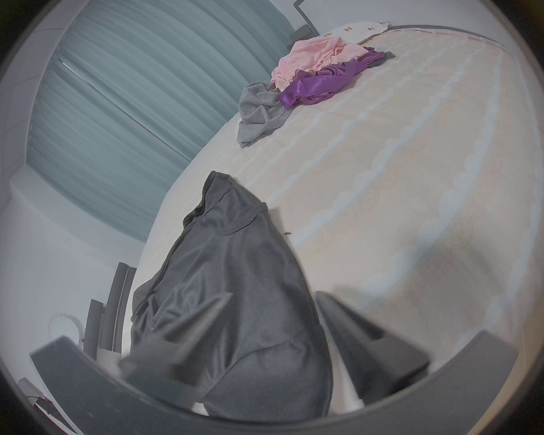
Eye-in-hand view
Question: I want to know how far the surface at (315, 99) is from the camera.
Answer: 10.4 inches

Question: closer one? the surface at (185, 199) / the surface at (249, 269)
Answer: the surface at (249, 269)

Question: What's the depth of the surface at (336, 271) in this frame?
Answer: 4.4 inches

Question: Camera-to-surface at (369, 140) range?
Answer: 5.7 inches

